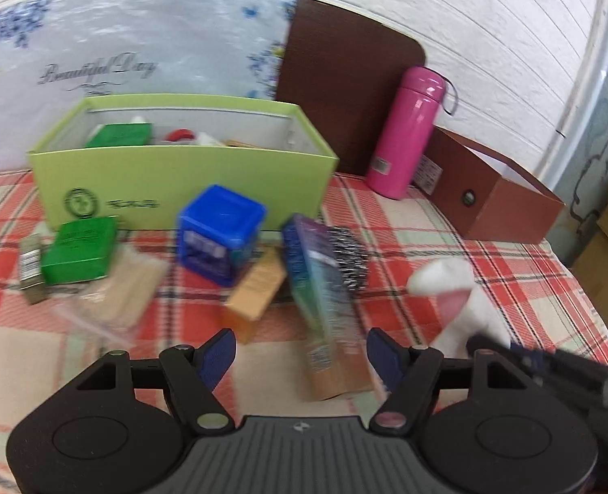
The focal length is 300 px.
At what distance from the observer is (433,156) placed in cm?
44.4

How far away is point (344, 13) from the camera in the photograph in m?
0.300

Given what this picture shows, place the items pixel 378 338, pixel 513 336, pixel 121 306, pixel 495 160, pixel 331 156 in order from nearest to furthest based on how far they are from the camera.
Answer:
pixel 378 338, pixel 121 306, pixel 331 156, pixel 513 336, pixel 495 160

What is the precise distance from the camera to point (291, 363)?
8.06 inches

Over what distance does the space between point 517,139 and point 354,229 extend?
1.701 feet

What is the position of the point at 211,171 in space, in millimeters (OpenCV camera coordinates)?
(-76, -63, 235)

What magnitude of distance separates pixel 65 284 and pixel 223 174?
6.49 inches

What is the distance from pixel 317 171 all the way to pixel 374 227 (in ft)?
0.408

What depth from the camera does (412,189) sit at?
470 mm

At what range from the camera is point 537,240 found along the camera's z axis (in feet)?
1.556

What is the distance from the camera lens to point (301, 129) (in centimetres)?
33.1

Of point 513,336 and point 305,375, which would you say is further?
point 513,336

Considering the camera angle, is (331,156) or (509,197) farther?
(509,197)

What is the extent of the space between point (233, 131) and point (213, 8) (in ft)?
0.551

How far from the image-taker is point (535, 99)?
456mm

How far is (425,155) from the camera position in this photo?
1.507 feet

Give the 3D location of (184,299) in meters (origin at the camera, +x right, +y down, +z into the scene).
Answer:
(-0.093, 0.040, 0.218)

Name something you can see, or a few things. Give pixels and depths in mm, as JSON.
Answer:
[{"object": "green box", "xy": [184, 180], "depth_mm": 234}]
